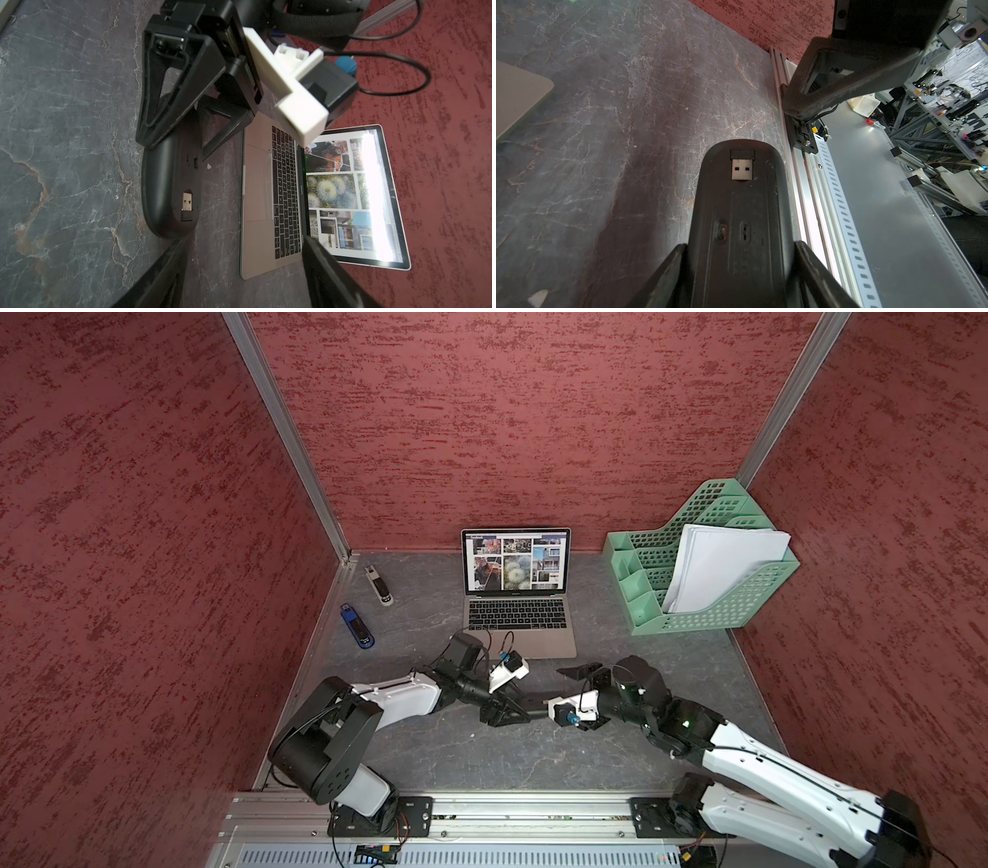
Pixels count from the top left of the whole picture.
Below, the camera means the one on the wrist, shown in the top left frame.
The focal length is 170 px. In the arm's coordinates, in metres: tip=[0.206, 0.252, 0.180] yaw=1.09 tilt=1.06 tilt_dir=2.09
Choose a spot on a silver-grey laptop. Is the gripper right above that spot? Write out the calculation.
Silver-grey laptop: pixel (259, 186)
Where the gripper would land: (147, 233)
Gap right in the picture ≈ 0.199 m
Gap up in the picture ≈ 0.078 m
Picture right, in the arm's axes = (cos(yaw), sin(yaw)) = (cos(1.09), sin(1.09)) = (0.462, 0.887)
Picture up, in the arm's axes = (-sin(yaw), cos(yaw)) = (-0.887, 0.462)
Move = gap right × picture right + gap up × picture up = 0.199 × (0.462, 0.887) + 0.078 × (-0.887, 0.462) = (0.023, 0.213) m
Goal = tip + move = (0.206, 0.252) + (0.023, 0.213) = (0.229, 0.465) m
Distance to move = √(0.023² + 0.213²) = 0.214 m
Lined up (within 0.02 m)? 0.214 ≥ 0.02, so no
